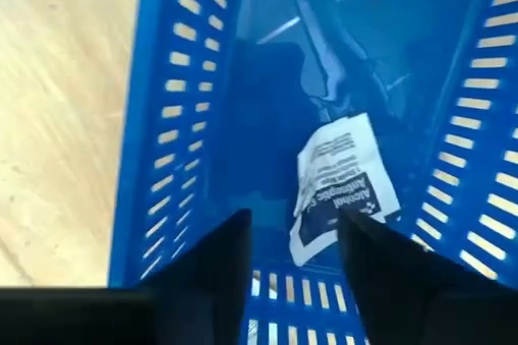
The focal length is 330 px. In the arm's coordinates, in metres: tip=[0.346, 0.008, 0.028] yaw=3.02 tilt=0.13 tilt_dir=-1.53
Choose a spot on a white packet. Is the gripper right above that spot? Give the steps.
White packet: at (345, 181)
Spot straight below the gripper: (288, 193)
Offset right in the image: about 0.022 m
Offset up in the image: about 0.007 m
Image right, in the arm's axes = (cos(yaw), sin(yaw)) = (cos(3.02), sin(3.02)) = (-0.993, 0.121)
Image up, in the arm's axes = (-sin(yaw), cos(yaw)) = (-0.121, -0.993)
Move = offset right * image right + offset up * image up = 0.022 * (-0.993, 0.121) + 0.007 * (-0.121, -0.993) = (-0.023, -0.004) m
Goal = tip + move = (0.346, 0.008) + (-0.023, -0.004) = (0.323, 0.004) m
Length of the move = sqrt((-0.023)^2 + (-0.004)^2) = 0.023 m
Lined up (within 0.02 m)? 0.023 >= 0.02, so no
